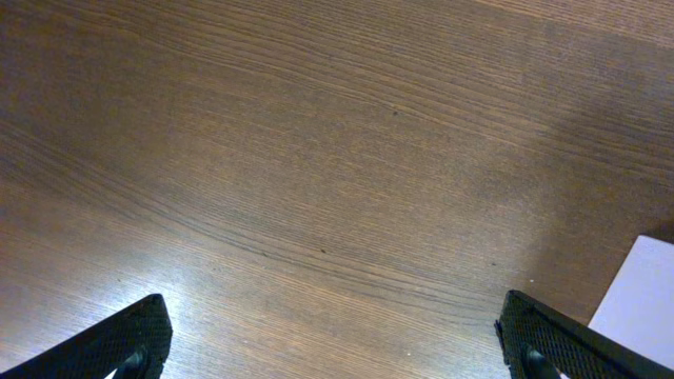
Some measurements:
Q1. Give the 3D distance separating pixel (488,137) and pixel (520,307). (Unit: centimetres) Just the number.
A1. 23.8

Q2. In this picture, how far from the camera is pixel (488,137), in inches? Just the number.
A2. 11.6

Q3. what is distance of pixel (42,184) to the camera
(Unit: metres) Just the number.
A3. 0.352

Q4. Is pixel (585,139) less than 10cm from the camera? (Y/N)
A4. N

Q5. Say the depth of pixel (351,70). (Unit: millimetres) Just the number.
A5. 304

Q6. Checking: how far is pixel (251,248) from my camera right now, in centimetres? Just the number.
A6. 33.2

